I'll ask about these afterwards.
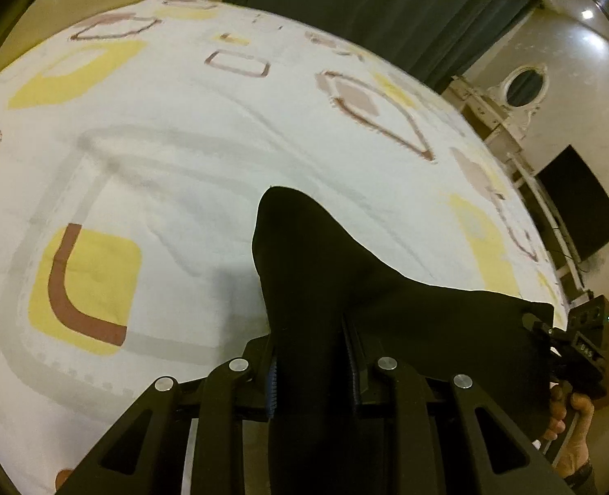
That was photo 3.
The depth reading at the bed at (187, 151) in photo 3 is 18.5 centimeters.
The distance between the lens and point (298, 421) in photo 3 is 8.0 centimeters.
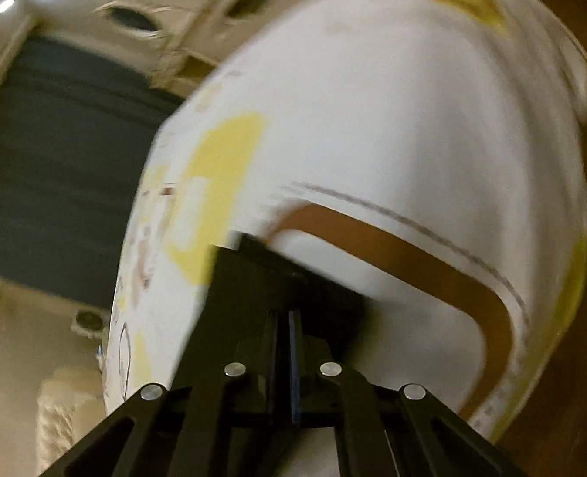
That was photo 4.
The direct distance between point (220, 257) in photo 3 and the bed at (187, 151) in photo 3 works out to 10.4 centimeters.
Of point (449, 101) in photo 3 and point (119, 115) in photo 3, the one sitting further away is point (449, 101) in photo 3.
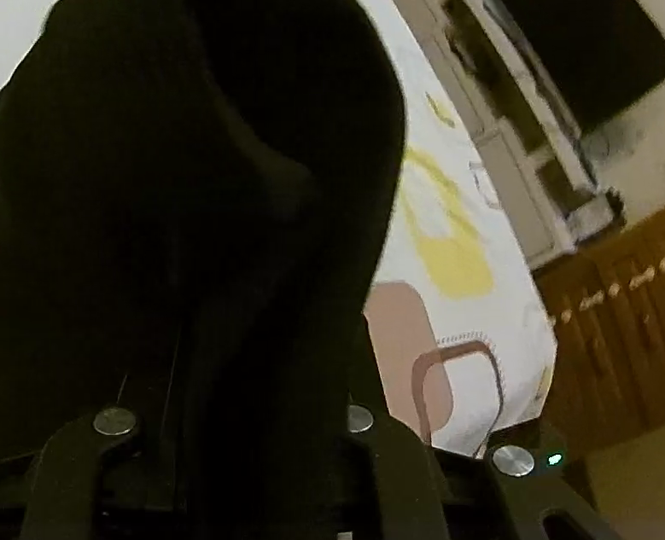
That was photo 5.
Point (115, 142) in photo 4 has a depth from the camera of 216.4 centimeters.
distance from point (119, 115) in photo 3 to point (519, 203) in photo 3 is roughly 117.4 centimeters
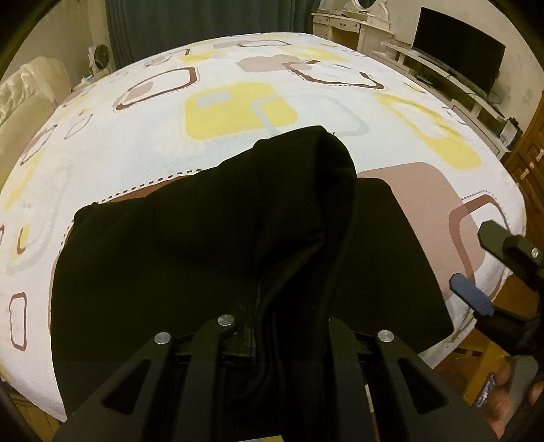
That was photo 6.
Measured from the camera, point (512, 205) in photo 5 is 169.8 centimeters away.
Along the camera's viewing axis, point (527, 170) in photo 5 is 166.8 centimeters out.
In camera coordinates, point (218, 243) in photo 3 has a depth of 15.7 centimeters.
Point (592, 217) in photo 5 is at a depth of 162.4 centimeters.
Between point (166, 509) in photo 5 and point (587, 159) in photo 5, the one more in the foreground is point (166, 509) in photo 5.
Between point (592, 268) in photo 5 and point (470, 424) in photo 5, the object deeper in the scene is point (592, 268) in photo 5.
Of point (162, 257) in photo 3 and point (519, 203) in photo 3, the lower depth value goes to point (162, 257) in photo 3.
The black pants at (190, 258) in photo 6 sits 12.9 centimeters from the camera.
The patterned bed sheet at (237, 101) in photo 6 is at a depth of 30.7 centimeters.
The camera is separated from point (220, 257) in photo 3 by 15.2 centimeters.
